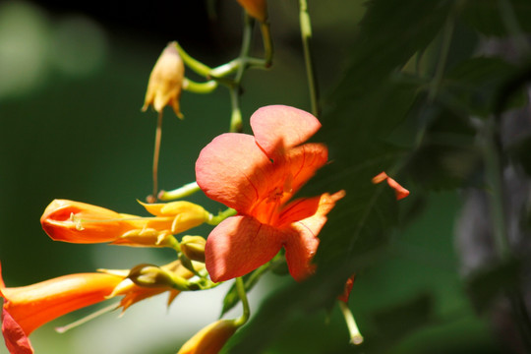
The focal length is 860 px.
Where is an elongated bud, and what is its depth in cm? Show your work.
Position in the image: (82, 222)
Endpoints: (40, 217), (132, 227)
Apparent span = sqrt((132 - 40)^2 + (227 - 217)^2) = 93 px
Actual span: about 3.3 cm
Depth = focal length * actual span / apparent span = 860 * 3.3 / 93 = 30.5 cm
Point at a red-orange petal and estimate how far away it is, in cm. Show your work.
Position in the image: (306, 232)
Endpoints: (291, 275), (325, 193)
Apparent span = sqrt((325 - 291)^2 + (275 - 193)^2) = 89 px
Actual span: about 2.9 cm
Depth = focal length * actual span / apparent span = 860 * 2.9 / 89 = 28.0 cm
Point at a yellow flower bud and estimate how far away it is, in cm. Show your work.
Position in the image: (165, 82)
Endpoints: (159, 112), (173, 42)
Apparent span = sqrt((173 - 159)^2 + (112 - 42)^2) = 71 px
Actual span: about 3.0 cm
Depth = focal length * actual span / apparent span = 860 * 3.0 / 71 = 36.3 cm
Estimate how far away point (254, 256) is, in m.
0.280
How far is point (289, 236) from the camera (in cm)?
28.5
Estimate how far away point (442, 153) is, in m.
0.272
